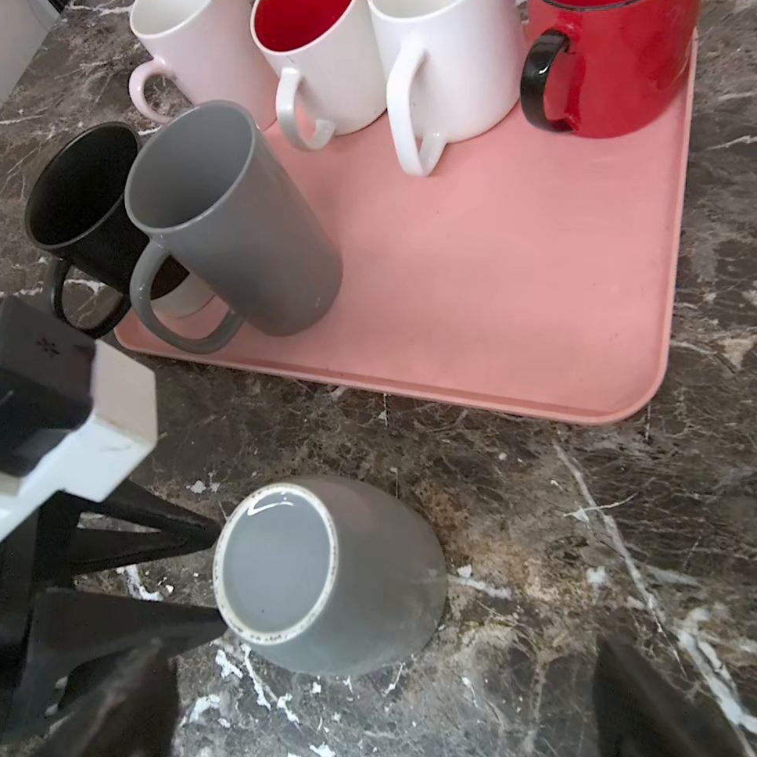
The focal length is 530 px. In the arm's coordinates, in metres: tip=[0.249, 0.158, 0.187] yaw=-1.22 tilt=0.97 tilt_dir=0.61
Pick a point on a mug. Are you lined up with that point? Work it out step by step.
Mug: pixel (331, 581)
Where the gripper would land if lowered straight down: (510, 653)
Error right in the image ≈ -0.046 m
Error up in the image ≈ 0.022 m
Image right, in the arm's axes = (cos(yaw), sin(yaw)) = (cos(-1.22), sin(-1.22)) = (0.344, -0.939)
Image up, in the arm's axes = (-sin(yaw), cos(yaw)) = (0.939, 0.344)
Move = error right × image right + error up × image up = -0.046 × (0.344, -0.939) + 0.022 × (0.939, 0.344) = (0.005, 0.051) m
New position = tip + move = (0.249, 0.158) + (0.005, 0.051) = (0.254, 0.209) m
Length of the move = √(0.005² + 0.051²) = 0.051 m
Lined up (within 0.02 m)? 0.051 ≥ 0.02, so no
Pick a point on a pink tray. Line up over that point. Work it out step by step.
Pink tray: pixel (526, 272)
Where the gripper would land if lowered straight down: (510, 653)
Error right in the image ≈ 0.030 m
Error up in the image ≈ 0.187 m
Image right, in the arm's axes = (cos(yaw), sin(yaw)) = (cos(-1.22), sin(-1.22)) = (0.344, -0.939)
Image up, in the arm's axes = (-sin(yaw), cos(yaw)) = (0.939, 0.344)
Move = error right × image right + error up × image up = 0.030 × (0.344, -0.939) + 0.187 × (0.939, 0.344) = (0.186, 0.036) m
New position = tip + move = (0.249, 0.158) + (0.186, 0.036) = (0.435, 0.194) m
Length of the move = √(0.186² + 0.036²) = 0.189 m
Lined up before the move (within 0.02 m)? 0.189 ≥ 0.02, so no
